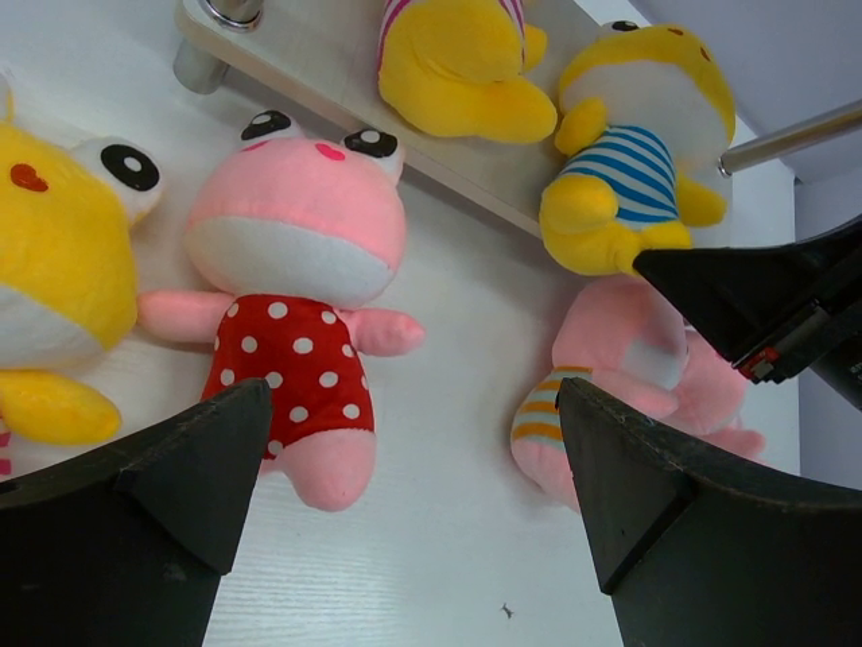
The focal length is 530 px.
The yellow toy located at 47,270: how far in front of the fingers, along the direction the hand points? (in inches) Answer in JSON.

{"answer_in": 1.8}

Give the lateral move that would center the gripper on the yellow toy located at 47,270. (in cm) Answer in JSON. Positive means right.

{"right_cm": -12.6}

